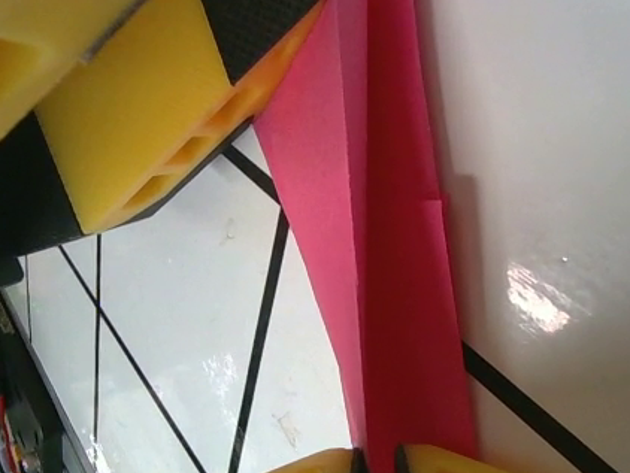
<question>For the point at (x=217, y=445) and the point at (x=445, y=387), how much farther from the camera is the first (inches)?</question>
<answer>3.1 inches</answer>
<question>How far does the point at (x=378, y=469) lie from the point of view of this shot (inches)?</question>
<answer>3.7 inches</answer>
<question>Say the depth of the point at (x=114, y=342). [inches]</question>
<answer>8.9 inches</answer>
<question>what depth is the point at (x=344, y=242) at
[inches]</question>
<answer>4.0 inches</answer>
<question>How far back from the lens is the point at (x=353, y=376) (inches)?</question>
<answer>4.0 inches</answer>
